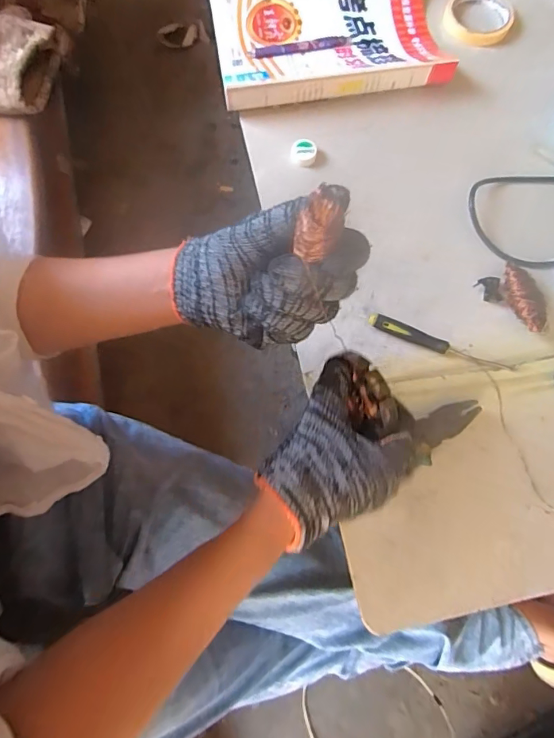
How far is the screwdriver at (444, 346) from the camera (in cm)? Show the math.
Opposite edges: (370, 315), (511, 370)
Physical span across the line of sight ≈ 16.3 cm
Apparent span = √((511 - 370)² + (370 - 315)²) = 151 px
Focal length ≈ 450 px
Distance = focal length · physical span / apparent span = 450 · 16.3 / 151 = 48.6 cm
